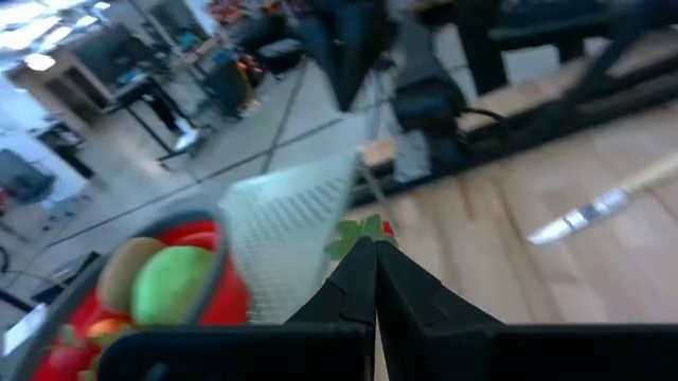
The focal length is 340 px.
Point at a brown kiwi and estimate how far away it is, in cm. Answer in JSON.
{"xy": [132, 254], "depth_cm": 30.9}
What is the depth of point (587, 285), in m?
0.314
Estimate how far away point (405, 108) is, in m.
0.444
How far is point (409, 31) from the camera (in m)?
0.461
